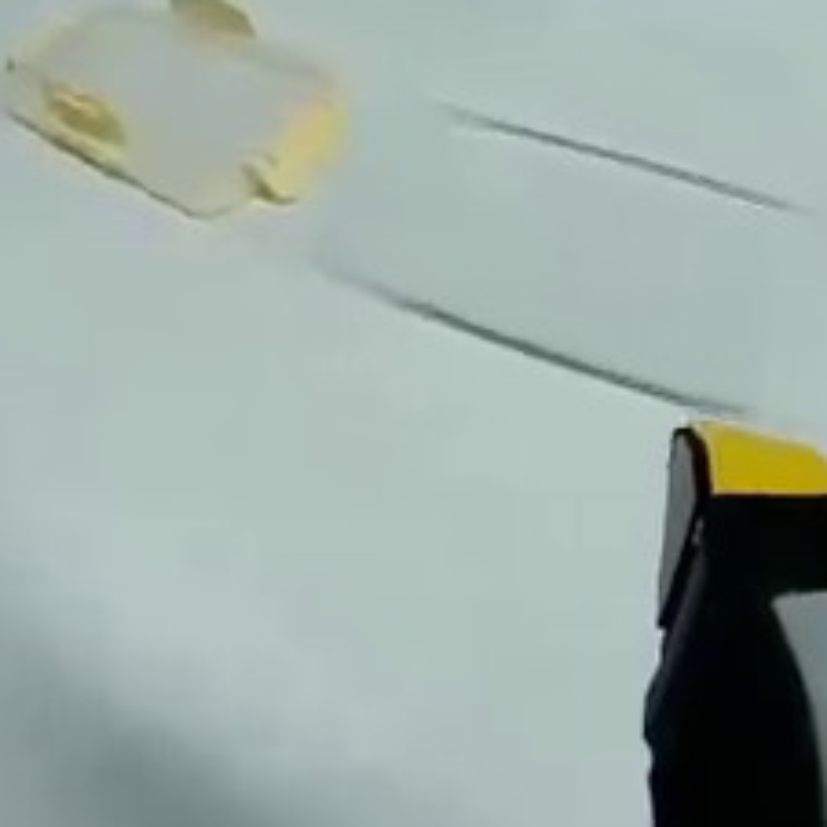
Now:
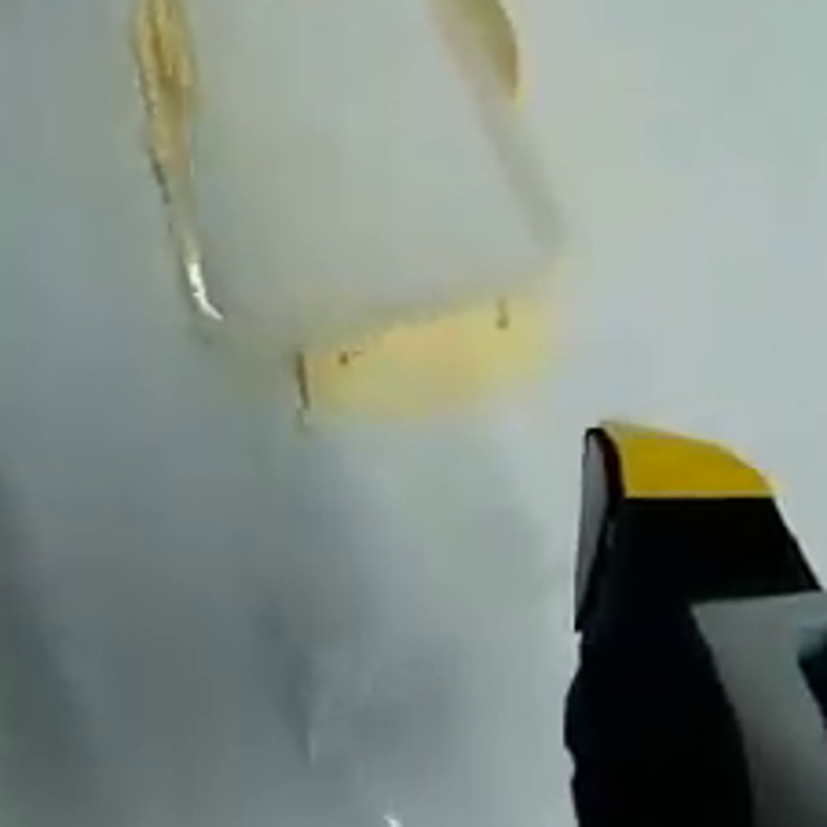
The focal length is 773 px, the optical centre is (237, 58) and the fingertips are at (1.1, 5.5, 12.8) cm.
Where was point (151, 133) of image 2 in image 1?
[101, 162]
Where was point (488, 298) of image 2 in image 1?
[314, 105]
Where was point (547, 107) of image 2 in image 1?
[279, 29]
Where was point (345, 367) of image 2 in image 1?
[277, 164]
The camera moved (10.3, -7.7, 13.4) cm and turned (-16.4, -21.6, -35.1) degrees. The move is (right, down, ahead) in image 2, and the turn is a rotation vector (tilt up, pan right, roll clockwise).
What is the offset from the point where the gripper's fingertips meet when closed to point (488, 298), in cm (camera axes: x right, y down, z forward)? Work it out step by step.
In image 1: (314, 105)
Lens distortion: large, but it has little effect on this depth
With the camera's turn undone = (314, 105) rotated by (16.4, 21.6, 35.1) degrees = (644, 23)
Parallax in y = 23 - 298 = -275 px
Pixels from centre = 23 - 58 = -35 px
Depth = (focal length * move down - pixels from centre * move ahead) / parallax = (773 * (-7.7) - (-35) * 13.4) / (-275) = (-5952.1 - (-469)) / (-275) = -5483.1 / (-275) = 19.9 cm
Right of the camera ≈ 7.0 cm
Down from the camera ≈ 6.7 cm
From the fingertips = (right, down, depth) - fingertips = (7.0, 6.7, 19.9) - (1.1, 5.5, 12.8) = (5.9, 1.2, 7.1) cm
Would closing now pinch that exact spot? no
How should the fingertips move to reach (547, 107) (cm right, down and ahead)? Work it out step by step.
In image 1: (279, 29)
Lens distortion: large, but it has little effect on this depth
With the camera's turn undone = (279, 29) rotated by (16.4, 21.6, 35.1) degrees = (669, -72)
Parallax in y = -72 - 107 = -179 px
Pixels from centre = -72 - 58 = -130 px
Depth = (focal length * move down - pixels from centre * move ahead) / parallax = (773 * (-7.7) - (-130) * 13.4) / (-179) = (-5952.1 - (-1742)) / (-179) = -4210.1 / (-179) = 23.5 cm
Right of the camera ≈ 10.0 cm
Down from the camera ≈ 1.6 cm
From the fingertips = (right, down, depth) - fingertips = (10.0, 1.6, 23.5) - (1.1, 5.5, 12.8) = (8.9, -3.9, 10.7) cm
Would closing now pinch that exact spot? no
